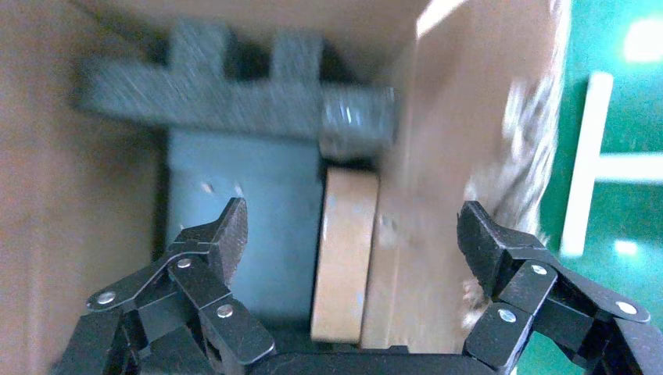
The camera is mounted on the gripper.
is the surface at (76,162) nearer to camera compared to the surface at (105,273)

Yep.

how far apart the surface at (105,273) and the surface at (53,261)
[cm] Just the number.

7.0

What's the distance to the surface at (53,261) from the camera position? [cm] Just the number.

25.7

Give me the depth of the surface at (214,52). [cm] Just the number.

27.1

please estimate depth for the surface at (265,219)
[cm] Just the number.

38.1

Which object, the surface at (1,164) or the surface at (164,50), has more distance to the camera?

surface at (164,50)

